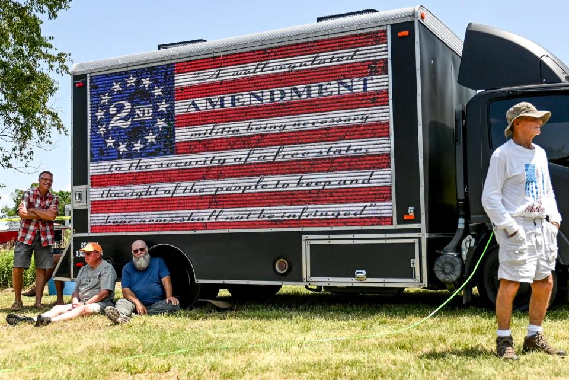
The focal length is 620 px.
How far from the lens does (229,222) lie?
7.18 metres

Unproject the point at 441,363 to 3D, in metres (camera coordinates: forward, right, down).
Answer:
(4.20, 1.05, 1.17)

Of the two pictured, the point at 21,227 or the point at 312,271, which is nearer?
the point at 312,271

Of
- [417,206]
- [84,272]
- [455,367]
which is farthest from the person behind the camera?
[84,272]

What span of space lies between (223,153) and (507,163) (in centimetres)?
371

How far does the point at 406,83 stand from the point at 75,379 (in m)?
4.22

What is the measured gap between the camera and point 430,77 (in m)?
6.59

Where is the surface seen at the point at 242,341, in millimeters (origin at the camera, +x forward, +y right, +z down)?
(5297, -354, 1287)

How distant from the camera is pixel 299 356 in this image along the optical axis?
4613 mm

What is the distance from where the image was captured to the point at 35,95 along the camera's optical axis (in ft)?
60.2

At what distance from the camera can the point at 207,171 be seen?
735 cm

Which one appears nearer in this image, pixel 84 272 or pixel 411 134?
pixel 411 134

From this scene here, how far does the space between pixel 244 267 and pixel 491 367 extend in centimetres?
355

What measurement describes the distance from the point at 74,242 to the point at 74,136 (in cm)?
138

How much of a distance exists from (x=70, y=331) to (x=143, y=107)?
9.63 ft

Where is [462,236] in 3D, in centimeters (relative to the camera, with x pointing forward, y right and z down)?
(637, 182, 48)

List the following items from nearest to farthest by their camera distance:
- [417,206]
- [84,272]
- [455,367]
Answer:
[455,367], [417,206], [84,272]

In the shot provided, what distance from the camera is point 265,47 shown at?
7.10m

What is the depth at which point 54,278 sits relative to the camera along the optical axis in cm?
831

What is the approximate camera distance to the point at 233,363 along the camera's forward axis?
4.45 m

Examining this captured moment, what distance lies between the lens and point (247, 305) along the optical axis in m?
7.81

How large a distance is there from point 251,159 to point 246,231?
2.70 feet

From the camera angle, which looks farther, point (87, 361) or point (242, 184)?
point (242, 184)
